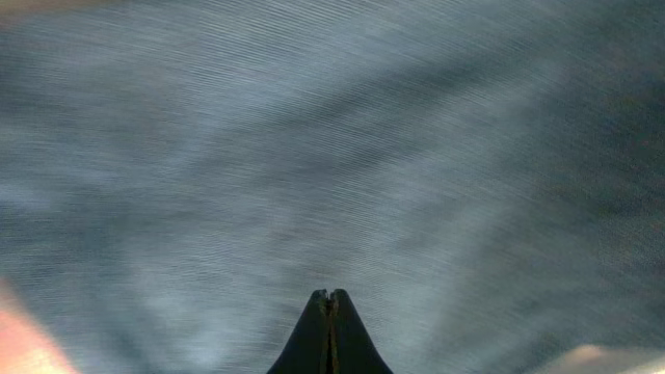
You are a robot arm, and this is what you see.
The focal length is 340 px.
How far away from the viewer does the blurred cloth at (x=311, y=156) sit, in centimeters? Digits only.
14.2
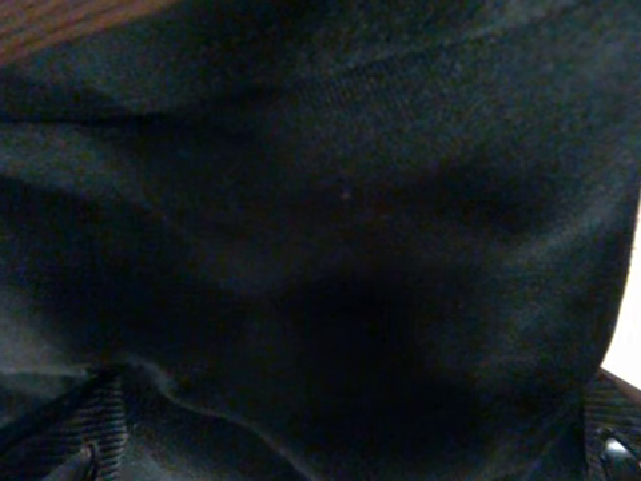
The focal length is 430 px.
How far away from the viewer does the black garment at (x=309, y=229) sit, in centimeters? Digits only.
8.9
